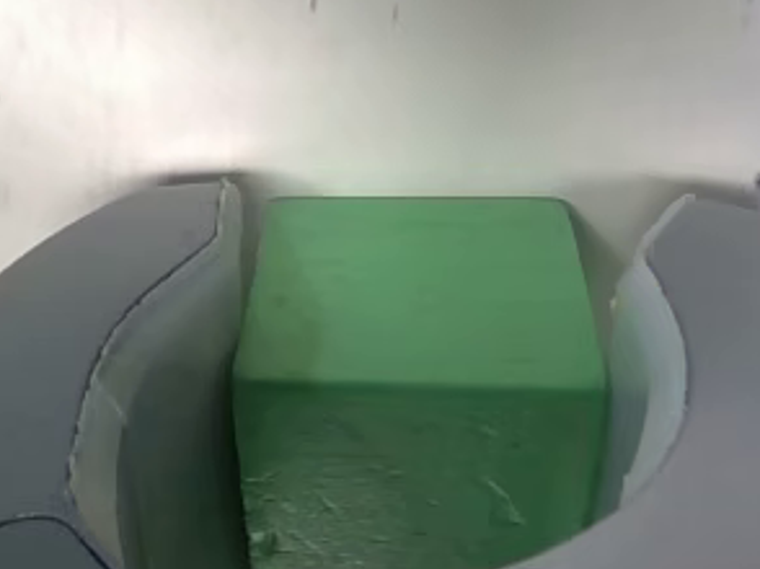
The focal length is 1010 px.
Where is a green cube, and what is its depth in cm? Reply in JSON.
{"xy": [422, 389], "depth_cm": 10.7}
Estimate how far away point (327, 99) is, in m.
0.13
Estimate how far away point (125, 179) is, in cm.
14.3
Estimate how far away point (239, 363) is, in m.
0.11
